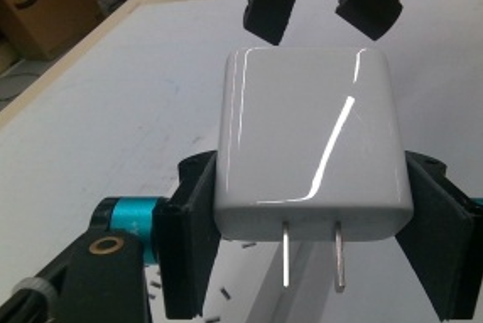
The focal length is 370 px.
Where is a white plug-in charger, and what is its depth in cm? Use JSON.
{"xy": [313, 181], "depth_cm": 8.9}
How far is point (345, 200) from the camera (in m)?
0.087
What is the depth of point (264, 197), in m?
0.088
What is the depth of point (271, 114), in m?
0.098
